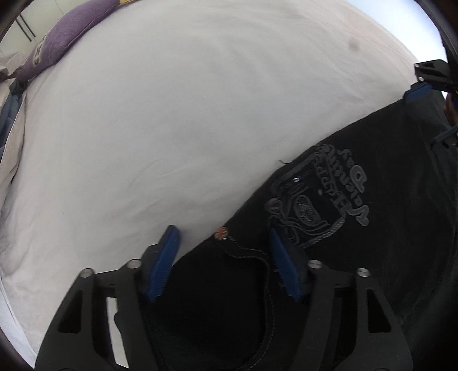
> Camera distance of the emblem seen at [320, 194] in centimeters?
Approx. 12.5 centimeters.
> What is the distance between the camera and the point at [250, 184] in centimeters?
Approx. 14.5 centimeters.
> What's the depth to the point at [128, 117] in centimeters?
Approx. 16.9 centimeters.
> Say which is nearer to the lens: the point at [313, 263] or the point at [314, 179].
The point at [313, 263].
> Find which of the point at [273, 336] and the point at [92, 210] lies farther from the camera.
The point at [92, 210].
